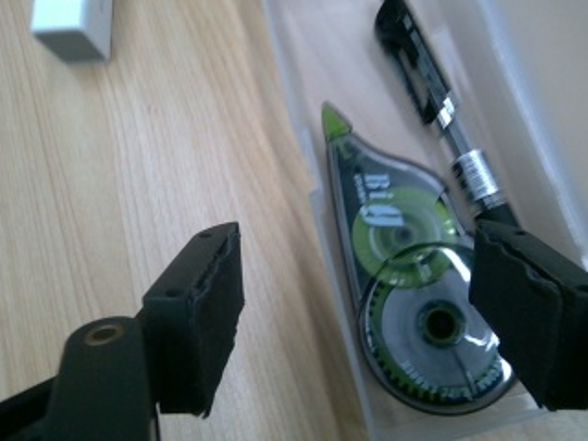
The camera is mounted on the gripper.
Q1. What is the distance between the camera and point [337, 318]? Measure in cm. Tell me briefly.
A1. Close to 12.8 cm.

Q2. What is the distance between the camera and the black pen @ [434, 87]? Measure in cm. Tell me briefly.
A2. Close to 13.7 cm.

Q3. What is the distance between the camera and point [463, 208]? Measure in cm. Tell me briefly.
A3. Close to 13.2 cm.

